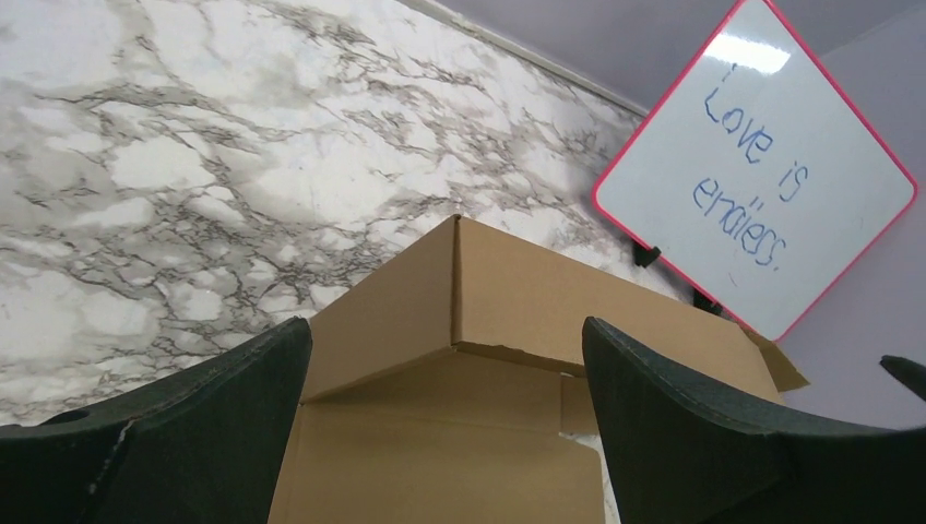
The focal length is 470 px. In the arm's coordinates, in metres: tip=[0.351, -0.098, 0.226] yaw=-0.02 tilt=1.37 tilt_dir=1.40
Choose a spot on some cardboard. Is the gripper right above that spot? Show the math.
Cardboard: pixel (444, 393)
Spot straight below the gripper: (257, 411)
Gap right in the picture: about 0.143 m
Gap up in the picture: about 0.028 m
Picture right, in the arm's axes = (cos(yaw), sin(yaw)) = (cos(-0.02), sin(-0.02)) = (1.000, -0.020)
Picture up, in the arm's axes = (-sin(yaw), cos(yaw)) = (0.020, 1.000)
Move = gap right * picture right + gap up * picture up = 0.143 * (1.000, -0.020) + 0.028 * (0.020, 1.000) = (0.144, 0.025) m
New position = tip + move = (0.351, -0.098) + (0.144, 0.025) = (0.495, -0.073) m
Distance to move = sqrt(0.144^2 + 0.025^2) = 0.146 m
Lined up (within 0.02 m)? 0.146 >= 0.02, so no
